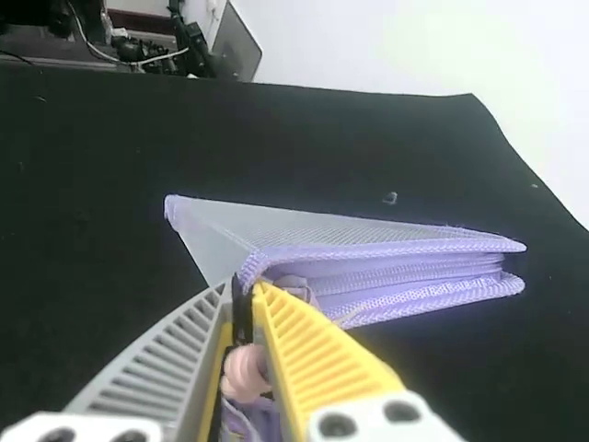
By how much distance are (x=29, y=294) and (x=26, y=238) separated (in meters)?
0.041

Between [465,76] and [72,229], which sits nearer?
[72,229]

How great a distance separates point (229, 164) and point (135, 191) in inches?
3.29

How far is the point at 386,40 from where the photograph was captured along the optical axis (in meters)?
0.657

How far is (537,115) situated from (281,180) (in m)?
0.327

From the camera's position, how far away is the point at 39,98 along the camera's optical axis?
1.114ft

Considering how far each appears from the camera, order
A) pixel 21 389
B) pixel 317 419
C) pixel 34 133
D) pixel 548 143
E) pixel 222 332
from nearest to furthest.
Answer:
pixel 317 419 → pixel 222 332 → pixel 21 389 → pixel 34 133 → pixel 548 143

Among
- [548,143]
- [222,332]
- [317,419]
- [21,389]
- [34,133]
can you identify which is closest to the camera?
[317,419]

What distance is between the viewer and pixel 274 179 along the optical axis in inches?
14.60

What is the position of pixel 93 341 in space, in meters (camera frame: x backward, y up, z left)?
(-0.252, -0.075, 0.115)

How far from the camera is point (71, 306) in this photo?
0.855ft

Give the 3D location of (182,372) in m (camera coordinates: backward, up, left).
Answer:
(-0.090, -0.034, 0.022)

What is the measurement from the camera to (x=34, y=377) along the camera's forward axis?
23.1 cm

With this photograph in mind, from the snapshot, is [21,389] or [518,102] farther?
[518,102]

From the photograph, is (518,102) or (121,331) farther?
(518,102)

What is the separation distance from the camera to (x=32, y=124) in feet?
1.068

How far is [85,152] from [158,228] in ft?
0.288

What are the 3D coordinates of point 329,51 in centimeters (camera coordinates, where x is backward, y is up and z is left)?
(-76.8, 30.0, -8.3)

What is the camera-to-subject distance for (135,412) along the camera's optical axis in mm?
79

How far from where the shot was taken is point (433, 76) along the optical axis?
59.4 cm

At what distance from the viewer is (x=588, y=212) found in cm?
45.2

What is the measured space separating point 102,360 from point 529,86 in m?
0.517

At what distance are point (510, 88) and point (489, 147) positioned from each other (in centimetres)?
7.3
